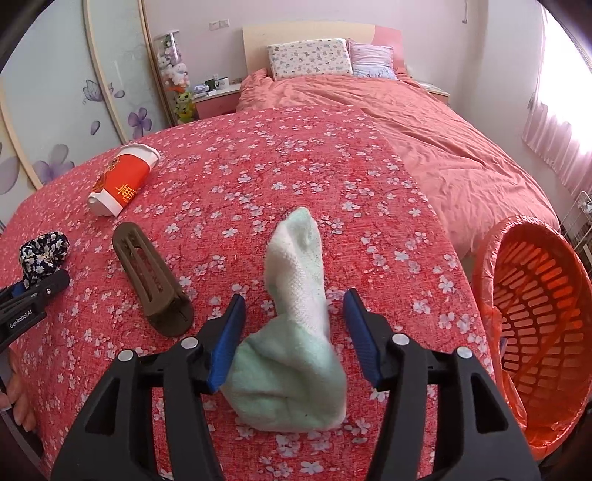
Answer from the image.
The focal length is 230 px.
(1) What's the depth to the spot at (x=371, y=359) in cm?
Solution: 7.1
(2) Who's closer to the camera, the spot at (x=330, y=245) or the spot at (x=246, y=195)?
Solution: spot at (x=330, y=245)
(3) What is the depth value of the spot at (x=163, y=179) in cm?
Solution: 21.9
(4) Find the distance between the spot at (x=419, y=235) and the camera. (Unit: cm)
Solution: 15.1
